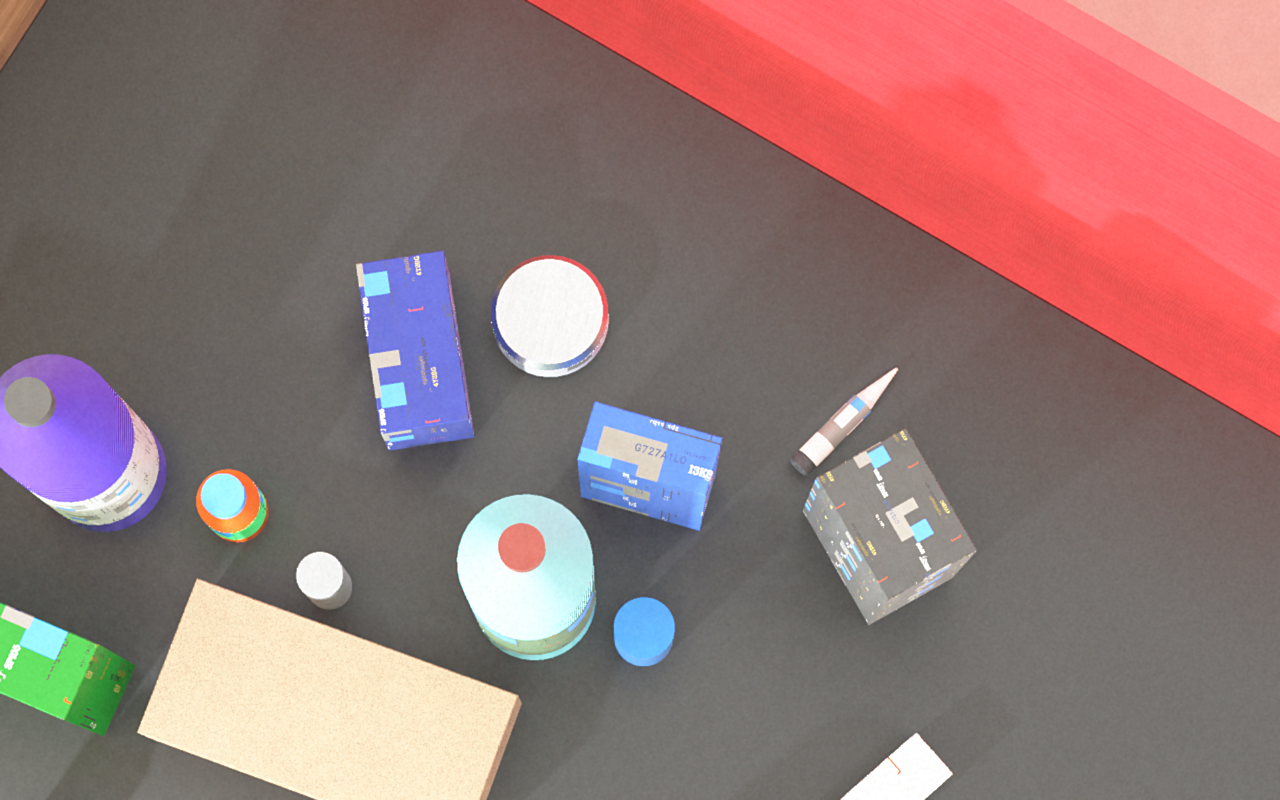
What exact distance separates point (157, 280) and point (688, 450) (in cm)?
45.4

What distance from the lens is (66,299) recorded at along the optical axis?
7.720 ft

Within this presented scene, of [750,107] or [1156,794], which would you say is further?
[750,107]

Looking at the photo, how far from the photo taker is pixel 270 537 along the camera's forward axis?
232.5cm

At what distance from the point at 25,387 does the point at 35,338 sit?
12.92 inches

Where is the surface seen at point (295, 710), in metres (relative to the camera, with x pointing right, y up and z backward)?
(-0.239, -0.215, -2.222)

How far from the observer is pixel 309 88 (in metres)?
2.381

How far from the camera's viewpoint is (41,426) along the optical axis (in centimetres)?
204.0

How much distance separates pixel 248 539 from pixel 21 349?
22.0cm

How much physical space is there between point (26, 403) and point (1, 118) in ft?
1.372

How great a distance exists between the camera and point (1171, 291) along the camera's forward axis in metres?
2.445

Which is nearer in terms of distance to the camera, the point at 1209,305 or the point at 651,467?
the point at 651,467

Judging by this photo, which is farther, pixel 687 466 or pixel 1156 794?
pixel 1156 794

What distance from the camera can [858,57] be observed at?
233.9cm

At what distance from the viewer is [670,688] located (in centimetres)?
230.8

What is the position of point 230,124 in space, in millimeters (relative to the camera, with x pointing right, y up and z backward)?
(-303, 204, -2376)

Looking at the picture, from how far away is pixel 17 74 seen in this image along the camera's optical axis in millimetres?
2381
